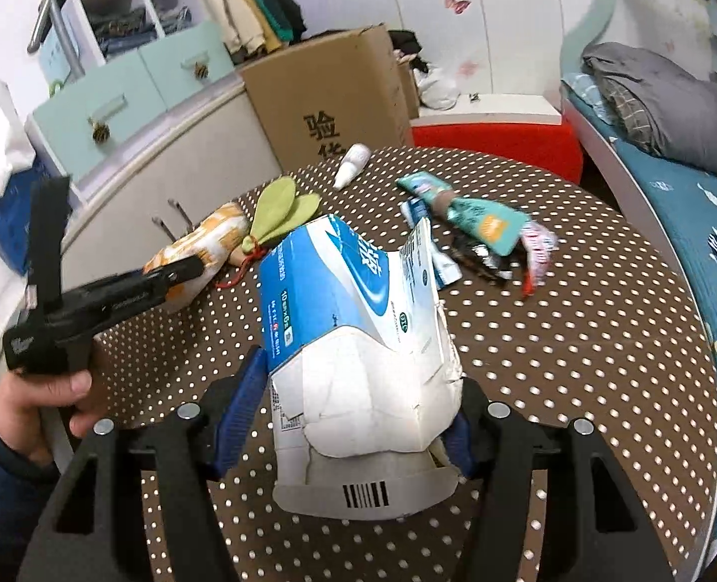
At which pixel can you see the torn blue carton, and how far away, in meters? x=342, y=315, 0.101 metres
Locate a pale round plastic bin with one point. I can't see the pale round plastic bin here.
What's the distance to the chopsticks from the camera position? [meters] This photo doesn't show any chopsticks.
